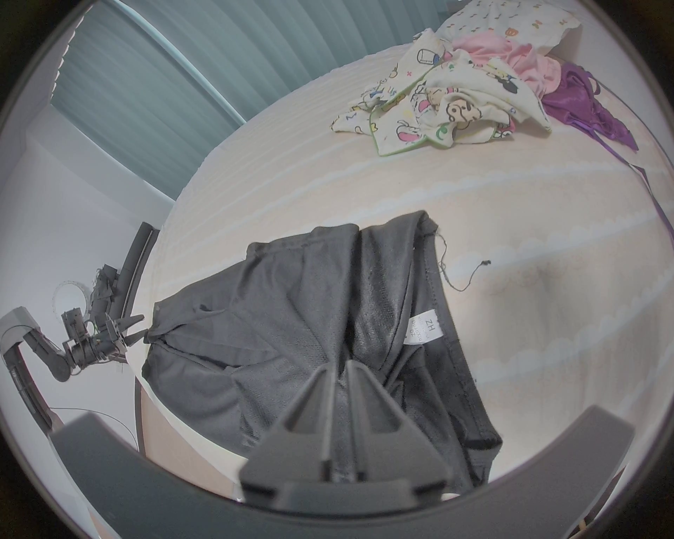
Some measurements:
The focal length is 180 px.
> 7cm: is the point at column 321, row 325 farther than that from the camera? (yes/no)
yes
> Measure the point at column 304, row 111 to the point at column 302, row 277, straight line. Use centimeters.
54.6cm or so.
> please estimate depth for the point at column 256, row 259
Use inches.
It's about 7.6in away.
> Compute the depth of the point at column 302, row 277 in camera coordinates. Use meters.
It's roughly 0.163m from the lens.
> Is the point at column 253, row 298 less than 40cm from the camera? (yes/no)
yes
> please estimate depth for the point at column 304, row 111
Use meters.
Around 0.428m.
